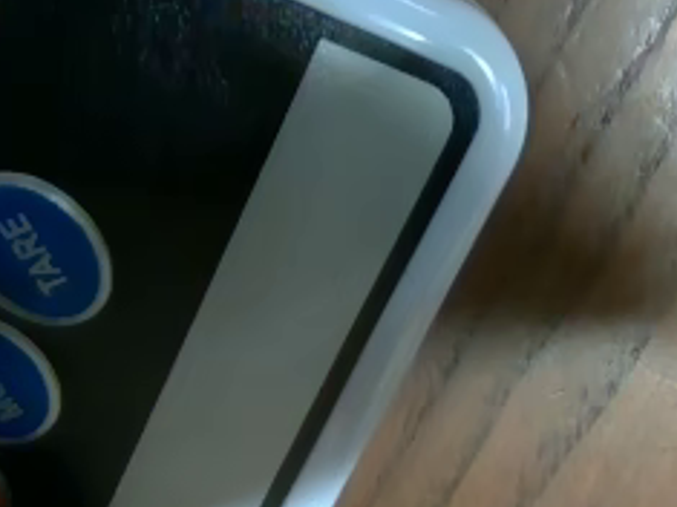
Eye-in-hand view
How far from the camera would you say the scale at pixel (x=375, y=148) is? Its depth is about 0.087 m.
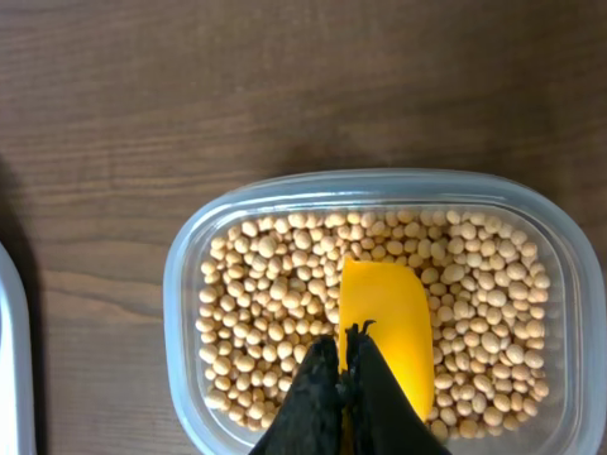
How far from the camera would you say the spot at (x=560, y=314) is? Its depth is about 0.137 m.
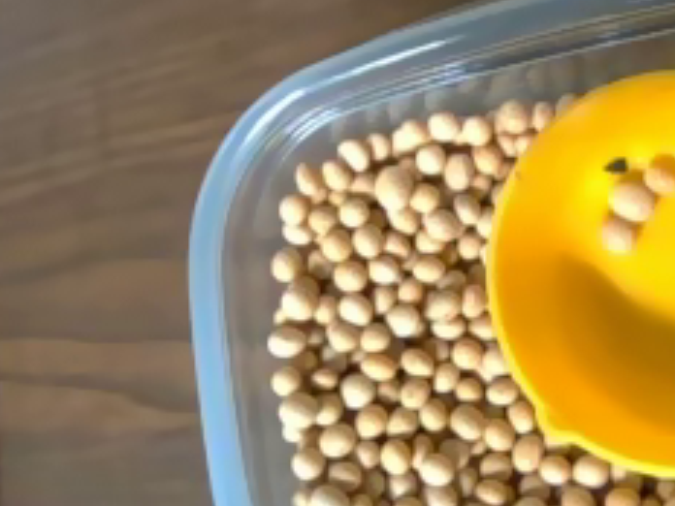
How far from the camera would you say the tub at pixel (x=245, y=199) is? Its depth is about 0.191 m.
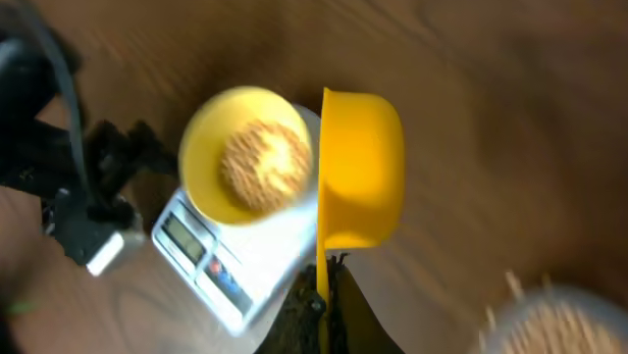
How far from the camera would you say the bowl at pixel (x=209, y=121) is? Its depth is about 0.304 m.
